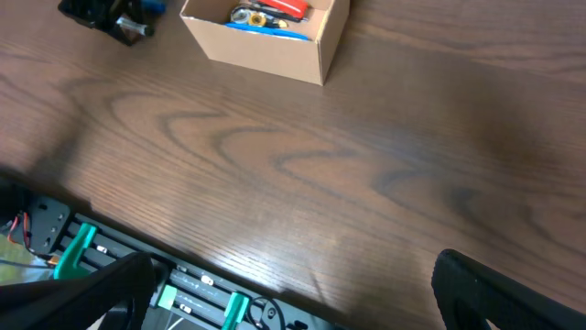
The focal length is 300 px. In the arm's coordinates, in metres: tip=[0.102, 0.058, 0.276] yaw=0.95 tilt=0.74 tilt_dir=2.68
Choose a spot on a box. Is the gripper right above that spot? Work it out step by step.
Box: at (294, 59)
Where the gripper would land: (325, 260)
Offset right in the image: about -0.031 m
Offset up in the image: about 0.251 m
Image right, in the arm's axes = (cos(yaw), sin(yaw)) = (cos(0.95), sin(0.95)) = (0.582, 0.813)
Image up, in the arm's axes = (-sin(yaw), cos(yaw)) = (-0.813, 0.582)
Move = offset right * image right + offset up * image up = -0.031 * (0.582, 0.813) + 0.251 * (-0.813, 0.582) = (-0.222, 0.121) m
Goal = tip + move = (0.102, 0.058) + (-0.222, 0.121) = (-0.120, 0.179) m
Distance to move = sqrt((-0.222)^2 + 0.121^2) = 0.253 m
Lined up (within 0.02 m)? 0.253 >= 0.02, so no
